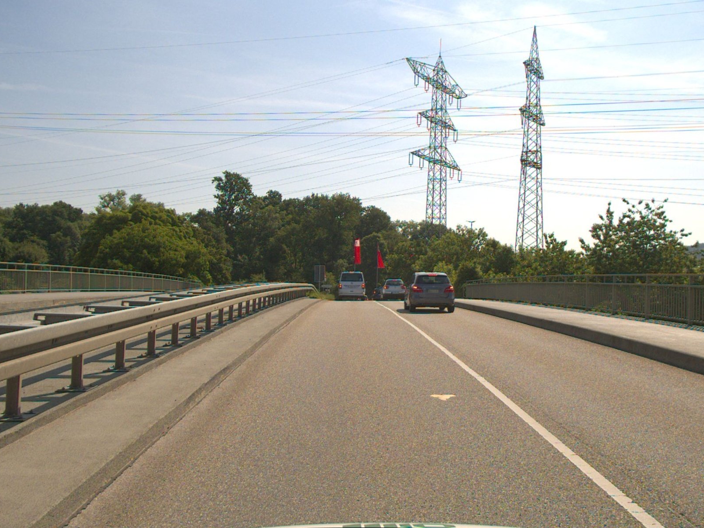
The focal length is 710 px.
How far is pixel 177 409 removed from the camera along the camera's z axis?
6829 mm

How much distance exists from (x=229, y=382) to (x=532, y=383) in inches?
156

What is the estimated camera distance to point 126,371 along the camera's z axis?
8156 millimetres

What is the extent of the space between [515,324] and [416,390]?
11.9 m

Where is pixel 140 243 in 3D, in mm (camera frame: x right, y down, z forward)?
(-17395, -1621, 58667)

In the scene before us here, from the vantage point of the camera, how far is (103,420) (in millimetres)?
6055

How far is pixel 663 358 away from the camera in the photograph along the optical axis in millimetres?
11964

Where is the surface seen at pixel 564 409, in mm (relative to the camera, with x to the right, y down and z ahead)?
(2272, 1483, 7590)

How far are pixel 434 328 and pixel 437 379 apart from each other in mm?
8978

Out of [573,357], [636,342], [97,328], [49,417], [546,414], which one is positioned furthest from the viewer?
[636,342]

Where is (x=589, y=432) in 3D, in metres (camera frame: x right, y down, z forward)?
(2.19, 1.48, 6.53)

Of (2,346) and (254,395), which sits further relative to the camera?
(254,395)

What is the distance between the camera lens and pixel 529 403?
7878 mm

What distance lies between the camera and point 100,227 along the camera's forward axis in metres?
71.8

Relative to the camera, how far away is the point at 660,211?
40.9 meters

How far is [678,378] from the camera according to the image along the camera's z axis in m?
9.94

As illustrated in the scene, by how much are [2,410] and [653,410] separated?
6.27m

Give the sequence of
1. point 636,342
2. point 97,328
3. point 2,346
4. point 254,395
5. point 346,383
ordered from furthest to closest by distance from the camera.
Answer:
point 636,342 > point 346,383 > point 254,395 > point 97,328 > point 2,346

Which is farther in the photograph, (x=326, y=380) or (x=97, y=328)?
(x=326, y=380)

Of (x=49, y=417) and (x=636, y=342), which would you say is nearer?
(x=49, y=417)

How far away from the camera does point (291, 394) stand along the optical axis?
27.3 ft

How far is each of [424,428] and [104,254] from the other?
57010 mm

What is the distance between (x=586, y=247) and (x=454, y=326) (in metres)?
23.9
